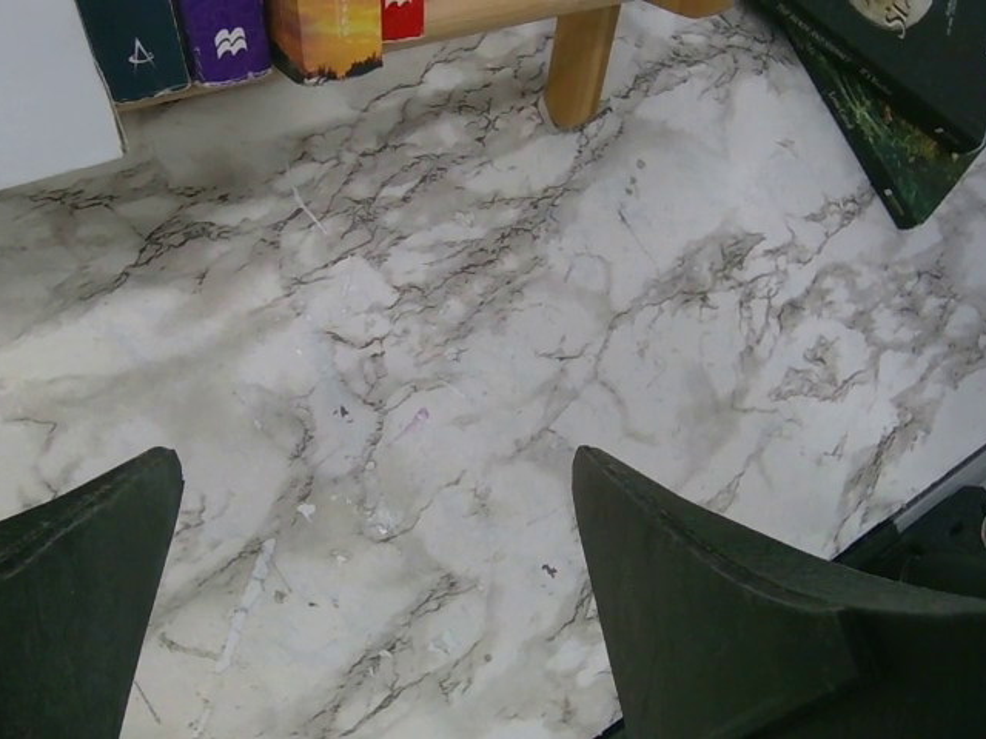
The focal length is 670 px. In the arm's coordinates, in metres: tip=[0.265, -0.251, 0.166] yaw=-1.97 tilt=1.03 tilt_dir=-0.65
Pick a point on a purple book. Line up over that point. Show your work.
Purple book: at (225, 31)
Where the gripper would land: (254, 455)
Offset right in the image ≈ -0.032 m
Offset up in the image ≈ 0.108 m
Image right, in the arm's axes = (cos(yaw), sin(yaw)) = (cos(-1.97), sin(-1.97)) = (-0.389, -0.921)
Image up, in the arm's axes = (-sin(yaw), cos(yaw)) = (0.921, -0.389)
Move = offset right × image right + offset up × image up = -0.032 × (-0.389, -0.921) + 0.108 × (0.921, -0.389) = (0.112, -0.013) m
Target = tip + move = (0.265, -0.251) + (0.112, -0.013) = (0.377, -0.264) m
Distance to move = √(0.112² + (-0.013)²) = 0.113 m
Lined up to begin with (within 0.02 m)? 0.113 ≥ 0.02, so no
